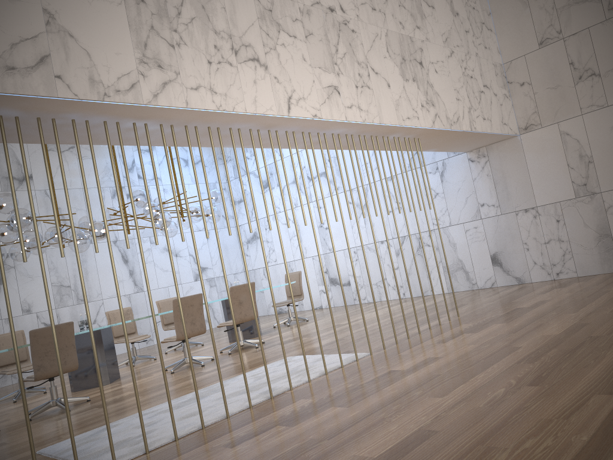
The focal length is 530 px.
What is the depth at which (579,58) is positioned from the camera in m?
8.24

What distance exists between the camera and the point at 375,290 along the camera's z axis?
11.4 meters

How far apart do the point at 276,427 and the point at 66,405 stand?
55.2 inches

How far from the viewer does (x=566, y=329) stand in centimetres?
494

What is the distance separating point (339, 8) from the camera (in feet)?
19.6

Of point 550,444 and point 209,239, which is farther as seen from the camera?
point 209,239

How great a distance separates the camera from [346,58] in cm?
590

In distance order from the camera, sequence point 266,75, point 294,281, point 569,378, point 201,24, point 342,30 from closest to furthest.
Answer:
point 569,378 < point 201,24 < point 266,75 < point 342,30 < point 294,281

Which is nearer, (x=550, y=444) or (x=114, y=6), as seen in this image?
(x=550, y=444)

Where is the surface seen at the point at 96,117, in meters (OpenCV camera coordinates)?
(-1.60, -0.86, 4.03)

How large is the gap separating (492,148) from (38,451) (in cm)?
808

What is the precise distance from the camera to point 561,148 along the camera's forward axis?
28.1 feet

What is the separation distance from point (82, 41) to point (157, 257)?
942 cm

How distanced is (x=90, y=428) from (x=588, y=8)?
879cm

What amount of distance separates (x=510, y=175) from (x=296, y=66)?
5.36 m

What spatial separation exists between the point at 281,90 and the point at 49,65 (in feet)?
7.02

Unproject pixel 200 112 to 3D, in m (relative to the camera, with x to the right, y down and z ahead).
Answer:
(-0.88, -0.98, 4.42)

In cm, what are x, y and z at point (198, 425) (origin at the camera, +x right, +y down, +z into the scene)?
(-85, 153, 416)

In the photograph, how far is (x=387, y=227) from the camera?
36.3ft

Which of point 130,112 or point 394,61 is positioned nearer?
point 130,112

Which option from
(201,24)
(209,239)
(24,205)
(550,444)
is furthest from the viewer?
(209,239)

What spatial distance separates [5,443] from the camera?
5.06 metres

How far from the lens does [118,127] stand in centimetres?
409
